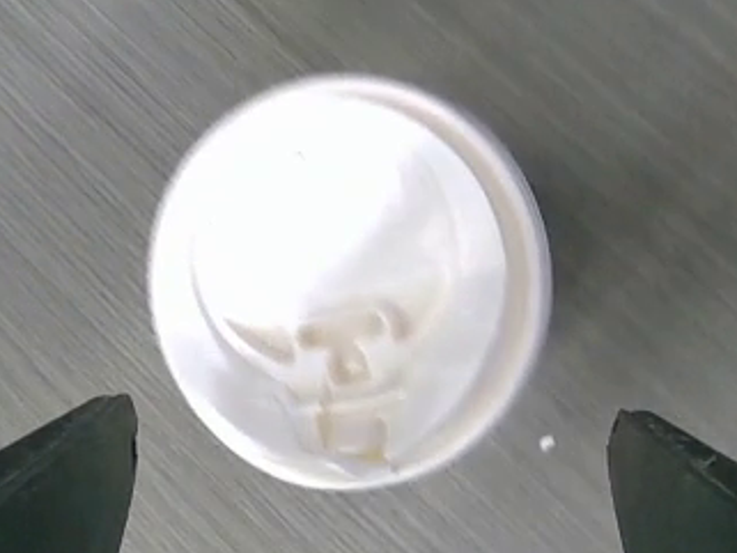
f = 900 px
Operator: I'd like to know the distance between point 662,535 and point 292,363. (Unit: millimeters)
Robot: Around 89 mm.
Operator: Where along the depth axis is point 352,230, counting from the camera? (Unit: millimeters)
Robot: Around 185 mm.
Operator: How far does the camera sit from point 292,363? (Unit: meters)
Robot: Around 0.188 m.
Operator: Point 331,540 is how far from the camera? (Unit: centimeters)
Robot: Around 31.1 cm.
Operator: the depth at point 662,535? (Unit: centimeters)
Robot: Around 12.1 cm.
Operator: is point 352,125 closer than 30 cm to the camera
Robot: Yes.
